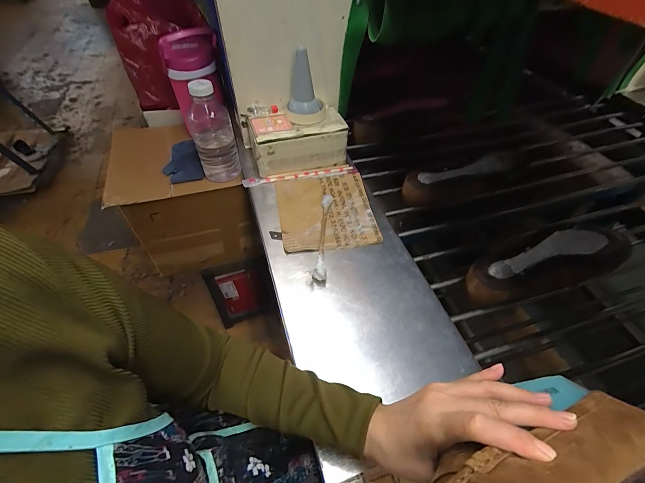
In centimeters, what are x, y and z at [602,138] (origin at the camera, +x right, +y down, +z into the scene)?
(89.9, -33.2, 102.2)

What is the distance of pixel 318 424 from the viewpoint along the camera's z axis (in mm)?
293

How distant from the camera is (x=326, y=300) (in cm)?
48.4

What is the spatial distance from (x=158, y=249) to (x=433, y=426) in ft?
2.775

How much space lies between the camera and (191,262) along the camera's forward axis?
0.955m

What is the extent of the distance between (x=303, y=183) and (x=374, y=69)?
0.343 metres

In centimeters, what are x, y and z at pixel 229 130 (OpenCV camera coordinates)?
(-21.9, -26.2, 75.2)

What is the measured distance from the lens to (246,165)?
80.2cm

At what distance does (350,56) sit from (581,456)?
73.3 cm

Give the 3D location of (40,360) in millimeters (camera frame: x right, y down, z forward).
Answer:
(-137, 58, 155)

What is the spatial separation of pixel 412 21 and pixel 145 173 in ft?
3.064

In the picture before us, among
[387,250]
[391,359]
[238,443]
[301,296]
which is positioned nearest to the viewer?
[238,443]

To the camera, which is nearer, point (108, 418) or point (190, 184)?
point (108, 418)

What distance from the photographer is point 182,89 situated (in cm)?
80.5

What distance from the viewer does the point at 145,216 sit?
2.587 feet

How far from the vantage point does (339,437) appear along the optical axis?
0.279 m

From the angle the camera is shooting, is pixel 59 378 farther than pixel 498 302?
No

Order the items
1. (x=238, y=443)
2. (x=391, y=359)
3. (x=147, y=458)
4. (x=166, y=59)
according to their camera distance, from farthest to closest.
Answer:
(x=166, y=59), (x=391, y=359), (x=238, y=443), (x=147, y=458)

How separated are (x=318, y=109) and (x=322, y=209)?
224 millimetres

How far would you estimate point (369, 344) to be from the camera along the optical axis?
0.440 metres

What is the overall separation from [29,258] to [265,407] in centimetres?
24.3

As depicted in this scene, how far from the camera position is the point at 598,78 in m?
0.913

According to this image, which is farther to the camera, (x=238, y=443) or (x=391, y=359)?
(x=391, y=359)
